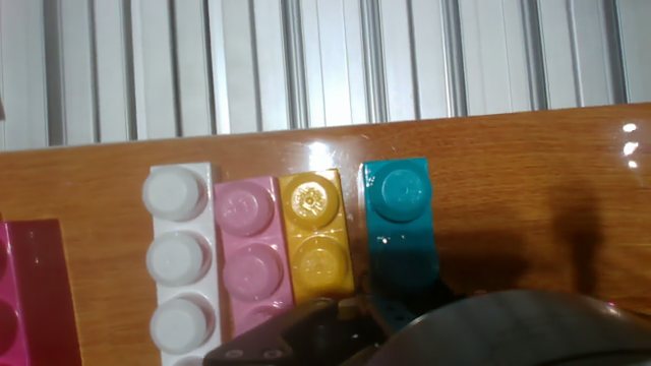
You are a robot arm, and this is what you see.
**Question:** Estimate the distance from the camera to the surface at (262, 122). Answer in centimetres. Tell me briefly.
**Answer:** Depth: 26.0 centimetres.

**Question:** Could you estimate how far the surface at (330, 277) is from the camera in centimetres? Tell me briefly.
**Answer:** It's 21.7 centimetres away.

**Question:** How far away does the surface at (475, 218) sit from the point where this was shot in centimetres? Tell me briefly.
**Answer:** It's about 25.4 centimetres away.

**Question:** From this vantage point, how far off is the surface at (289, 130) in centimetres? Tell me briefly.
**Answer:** Roughly 25.8 centimetres from the viewpoint.

